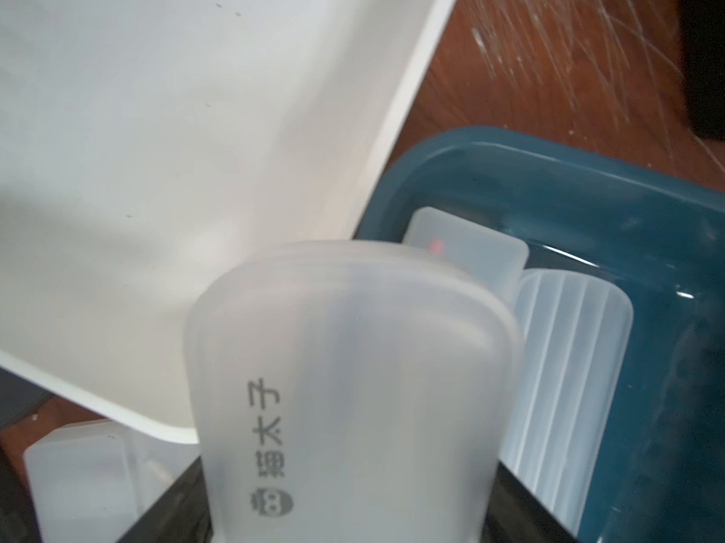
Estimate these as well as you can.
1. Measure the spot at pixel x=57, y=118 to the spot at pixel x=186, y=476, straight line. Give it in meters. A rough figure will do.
Going straight from the spot at pixel x=57, y=118 to the spot at pixel x=186, y=476 covers 0.25 m.
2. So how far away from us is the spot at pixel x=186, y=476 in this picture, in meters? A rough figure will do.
Seen from the camera, the spot at pixel x=186, y=476 lies at a depth of 0.07 m.
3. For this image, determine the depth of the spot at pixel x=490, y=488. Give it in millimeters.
Seen from the camera, the spot at pixel x=490, y=488 lies at a depth of 75 mm.
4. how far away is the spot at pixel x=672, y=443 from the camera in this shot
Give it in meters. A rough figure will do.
The distance from the camera to the spot at pixel x=672, y=443 is 0.21 m.
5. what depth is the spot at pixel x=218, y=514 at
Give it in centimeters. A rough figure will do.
The distance between the lens and the spot at pixel x=218, y=514 is 7 cm.
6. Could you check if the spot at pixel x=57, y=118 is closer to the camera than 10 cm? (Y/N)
N.
